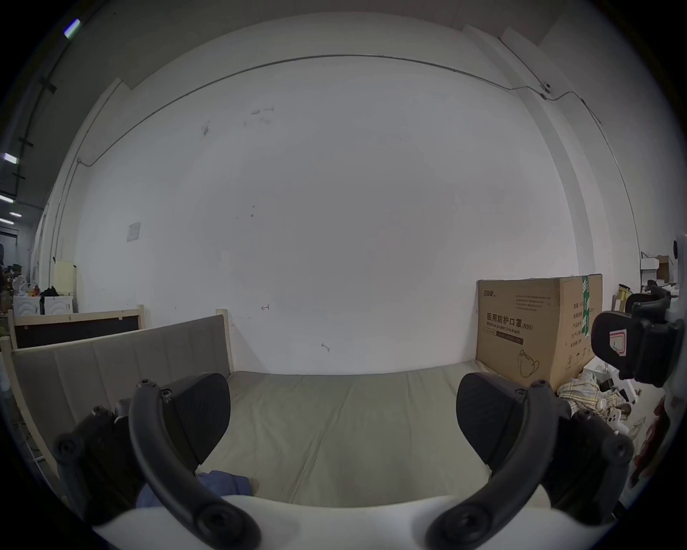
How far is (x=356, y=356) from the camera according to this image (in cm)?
105.2

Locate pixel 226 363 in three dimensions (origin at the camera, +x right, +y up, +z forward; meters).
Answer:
(-0.670, -0.497, 0.967)

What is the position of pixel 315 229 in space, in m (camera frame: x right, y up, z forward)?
(-0.156, 0.256, 1.087)

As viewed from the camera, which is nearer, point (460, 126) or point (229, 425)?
point (229, 425)

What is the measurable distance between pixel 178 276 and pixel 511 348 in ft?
6.613

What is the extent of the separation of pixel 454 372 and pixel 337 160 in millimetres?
1386

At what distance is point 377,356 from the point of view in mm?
1049

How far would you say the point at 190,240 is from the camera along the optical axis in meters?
1.106

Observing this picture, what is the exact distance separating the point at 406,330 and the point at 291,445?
31.47 inches

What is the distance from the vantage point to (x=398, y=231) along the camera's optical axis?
107.5cm

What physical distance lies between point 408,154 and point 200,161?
1499 mm

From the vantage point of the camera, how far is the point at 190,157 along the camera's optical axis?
1142mm

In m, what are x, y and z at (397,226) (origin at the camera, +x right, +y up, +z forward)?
(0.297, 0.272, 1.077)

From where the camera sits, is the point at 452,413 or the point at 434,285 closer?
the point at 452,413

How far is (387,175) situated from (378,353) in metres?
1.017

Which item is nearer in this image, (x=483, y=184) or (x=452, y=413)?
(x=452, y=413)

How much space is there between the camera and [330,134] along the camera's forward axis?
1.115 m

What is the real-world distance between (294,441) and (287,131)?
5.405ft

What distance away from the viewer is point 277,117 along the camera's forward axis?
113.5 centimetres

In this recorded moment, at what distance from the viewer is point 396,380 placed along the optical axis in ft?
3.014

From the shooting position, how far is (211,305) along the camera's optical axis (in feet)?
3.551
